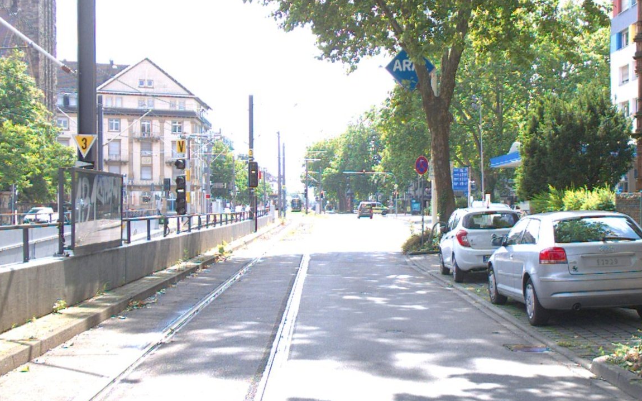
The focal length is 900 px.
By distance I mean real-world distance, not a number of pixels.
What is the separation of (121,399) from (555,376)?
12.7 ft

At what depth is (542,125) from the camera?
135 feet

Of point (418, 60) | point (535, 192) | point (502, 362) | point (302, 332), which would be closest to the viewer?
point (502, 362)

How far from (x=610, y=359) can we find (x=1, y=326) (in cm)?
631

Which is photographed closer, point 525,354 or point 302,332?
point 525,354

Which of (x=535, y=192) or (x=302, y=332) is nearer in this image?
(x=302, y=332)

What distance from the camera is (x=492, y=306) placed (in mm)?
14074

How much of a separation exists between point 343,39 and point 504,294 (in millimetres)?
19418

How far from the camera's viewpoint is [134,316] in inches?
499

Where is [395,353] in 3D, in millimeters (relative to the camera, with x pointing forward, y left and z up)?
(9462, -786, -1537)

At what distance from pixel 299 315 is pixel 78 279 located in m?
3.17

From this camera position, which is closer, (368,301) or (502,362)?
(502,362)

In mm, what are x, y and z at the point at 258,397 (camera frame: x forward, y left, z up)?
(7266, 503, -1512)

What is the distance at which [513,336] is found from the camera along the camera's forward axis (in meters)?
10.9

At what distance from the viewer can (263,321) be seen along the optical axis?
12.0 m

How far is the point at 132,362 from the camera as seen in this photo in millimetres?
9006

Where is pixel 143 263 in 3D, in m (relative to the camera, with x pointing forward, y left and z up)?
(17.66, 3.44, -1.16)

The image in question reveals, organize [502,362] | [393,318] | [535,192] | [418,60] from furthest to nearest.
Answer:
1. [535,192]
2. [418,60]
3. [393,318]
4. [502,362]

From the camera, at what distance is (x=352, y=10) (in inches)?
1428

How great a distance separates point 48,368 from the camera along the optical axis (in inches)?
345

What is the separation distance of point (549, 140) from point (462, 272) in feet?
75.5

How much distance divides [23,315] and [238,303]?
14.1 feet

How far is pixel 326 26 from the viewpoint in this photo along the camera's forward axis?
31437 millimetres
